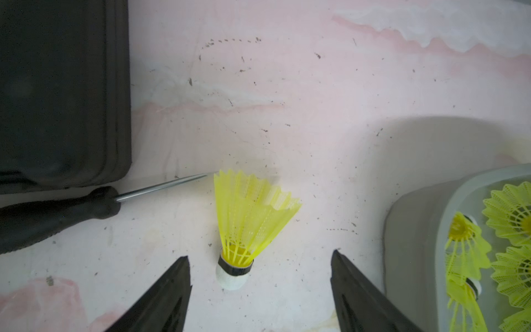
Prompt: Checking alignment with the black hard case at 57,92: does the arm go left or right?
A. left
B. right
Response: A

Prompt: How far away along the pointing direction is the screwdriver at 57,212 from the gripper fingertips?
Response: 1 in

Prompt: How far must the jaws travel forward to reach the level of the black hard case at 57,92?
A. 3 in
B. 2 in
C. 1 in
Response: C

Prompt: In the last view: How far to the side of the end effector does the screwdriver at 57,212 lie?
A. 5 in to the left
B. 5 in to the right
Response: A

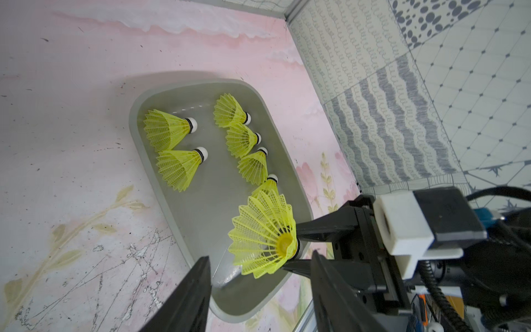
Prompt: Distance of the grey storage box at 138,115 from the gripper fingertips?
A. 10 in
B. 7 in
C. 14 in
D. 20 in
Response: A

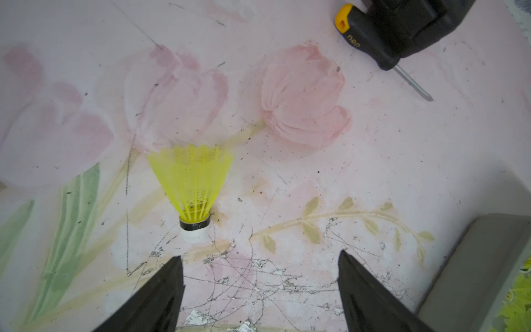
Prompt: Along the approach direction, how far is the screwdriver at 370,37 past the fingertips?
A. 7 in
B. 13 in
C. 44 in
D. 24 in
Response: A

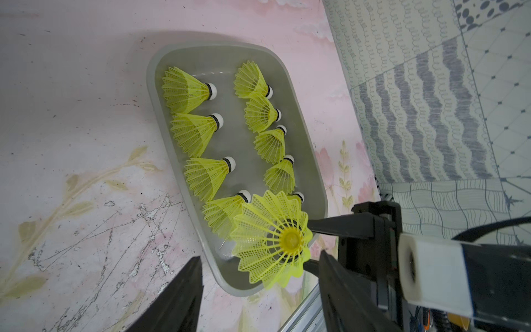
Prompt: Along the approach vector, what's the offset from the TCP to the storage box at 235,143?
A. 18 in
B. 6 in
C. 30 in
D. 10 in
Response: D

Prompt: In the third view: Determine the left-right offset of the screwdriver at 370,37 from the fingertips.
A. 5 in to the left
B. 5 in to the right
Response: B

